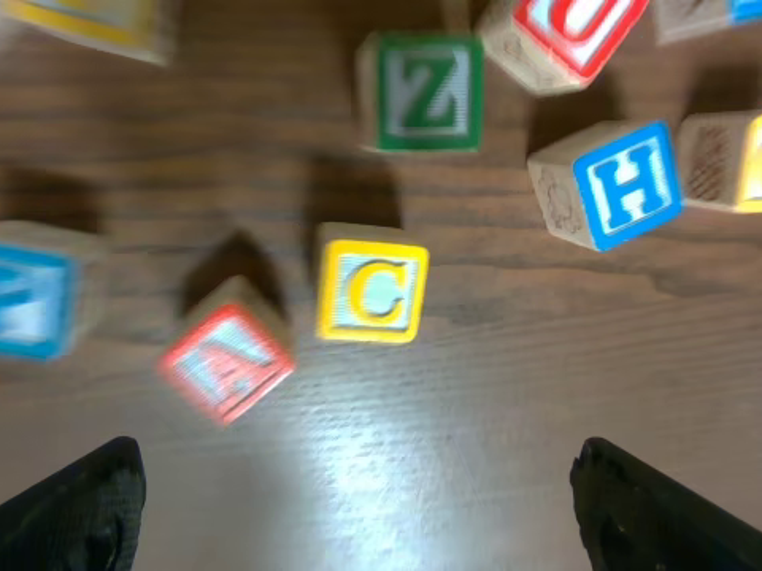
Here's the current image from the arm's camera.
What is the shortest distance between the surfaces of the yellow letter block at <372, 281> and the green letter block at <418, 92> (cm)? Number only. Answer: 2.4
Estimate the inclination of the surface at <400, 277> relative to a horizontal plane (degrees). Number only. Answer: 2
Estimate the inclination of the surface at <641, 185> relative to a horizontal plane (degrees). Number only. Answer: 1
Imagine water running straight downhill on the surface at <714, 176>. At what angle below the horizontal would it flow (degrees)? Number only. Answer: 87
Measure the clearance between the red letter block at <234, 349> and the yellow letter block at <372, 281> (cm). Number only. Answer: 0.9
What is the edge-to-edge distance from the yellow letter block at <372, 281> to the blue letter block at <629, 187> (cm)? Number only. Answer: 4.8
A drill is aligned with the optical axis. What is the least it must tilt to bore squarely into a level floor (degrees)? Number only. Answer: 19
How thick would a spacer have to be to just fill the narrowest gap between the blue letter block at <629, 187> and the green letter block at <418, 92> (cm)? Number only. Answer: 3.0
